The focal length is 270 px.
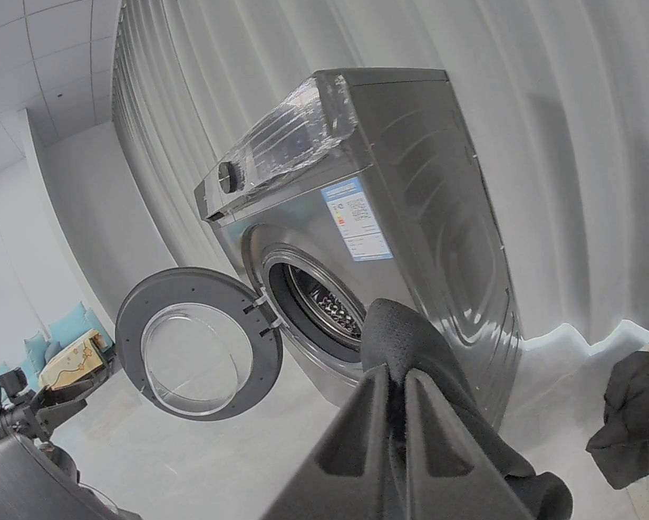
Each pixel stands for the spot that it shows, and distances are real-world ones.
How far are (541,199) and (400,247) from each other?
47.9 cm

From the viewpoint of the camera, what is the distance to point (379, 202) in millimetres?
311

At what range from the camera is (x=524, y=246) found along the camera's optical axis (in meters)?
0.579

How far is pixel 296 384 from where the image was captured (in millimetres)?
1171

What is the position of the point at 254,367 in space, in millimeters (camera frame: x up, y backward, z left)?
(-299, -762, 201)

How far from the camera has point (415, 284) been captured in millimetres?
343

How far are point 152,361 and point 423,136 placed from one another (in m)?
0.836

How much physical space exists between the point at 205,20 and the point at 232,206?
3.364 ft

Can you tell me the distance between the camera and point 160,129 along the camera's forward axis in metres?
1.879

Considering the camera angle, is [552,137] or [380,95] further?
[552,137]

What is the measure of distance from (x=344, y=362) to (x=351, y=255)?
1.213 feet

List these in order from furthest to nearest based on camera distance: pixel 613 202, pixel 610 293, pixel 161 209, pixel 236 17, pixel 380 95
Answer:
pixel 161 209
pixel 236 17
pixel 610 293
pixel 613 202
pixel 380 95

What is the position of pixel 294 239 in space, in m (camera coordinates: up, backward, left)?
(0.035, -0.479, 0.052)

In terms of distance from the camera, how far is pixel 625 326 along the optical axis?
486 millimetres

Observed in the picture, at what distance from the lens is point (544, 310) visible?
2.099 feet

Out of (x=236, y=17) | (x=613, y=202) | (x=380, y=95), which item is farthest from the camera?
(x=236, y=17)

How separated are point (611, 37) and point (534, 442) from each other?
91.2 cm

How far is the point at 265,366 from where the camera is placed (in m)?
0.769

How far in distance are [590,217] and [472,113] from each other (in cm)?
35.6

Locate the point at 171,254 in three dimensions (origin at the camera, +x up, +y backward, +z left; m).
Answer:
(0.035, -3.959, 2.293)

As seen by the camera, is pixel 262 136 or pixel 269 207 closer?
pixel 262 136

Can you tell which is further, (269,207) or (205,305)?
(205,305)

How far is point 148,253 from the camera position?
3839 mm
